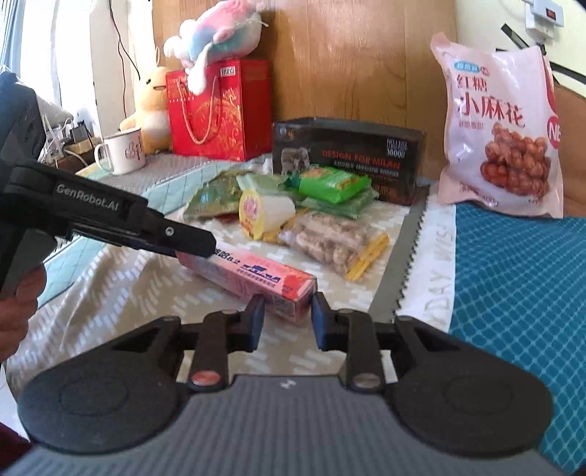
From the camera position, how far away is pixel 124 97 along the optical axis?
27.19 inches

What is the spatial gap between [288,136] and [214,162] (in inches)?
7.09

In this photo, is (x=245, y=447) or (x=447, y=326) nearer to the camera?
(x=245, y=447)

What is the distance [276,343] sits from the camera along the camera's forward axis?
15.7 cm

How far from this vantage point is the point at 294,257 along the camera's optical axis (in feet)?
0.752

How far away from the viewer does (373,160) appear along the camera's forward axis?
0.305 m

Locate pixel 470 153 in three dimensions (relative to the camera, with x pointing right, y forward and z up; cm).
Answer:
(22.9, 27.5, 10.4)

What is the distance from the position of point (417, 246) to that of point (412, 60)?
329 millimetres

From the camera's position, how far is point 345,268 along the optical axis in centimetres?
20.0

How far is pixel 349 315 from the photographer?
0.095m

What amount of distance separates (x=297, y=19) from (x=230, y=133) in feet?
0.868

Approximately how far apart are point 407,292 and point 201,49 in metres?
0.476

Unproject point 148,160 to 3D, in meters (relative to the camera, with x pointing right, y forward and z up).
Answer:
(-0.311, 0.537, 0.169)

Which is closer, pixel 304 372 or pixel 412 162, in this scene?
pixel 304 372

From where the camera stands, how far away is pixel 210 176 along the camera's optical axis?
1.348 feet

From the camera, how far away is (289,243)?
9.19 inches

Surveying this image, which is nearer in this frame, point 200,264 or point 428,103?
point 200,264

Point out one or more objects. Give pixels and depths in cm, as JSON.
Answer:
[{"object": "long pink snack box", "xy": [256, 276], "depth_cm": 14.1}, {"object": "mug", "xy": [123, 154], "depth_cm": 46.3}]
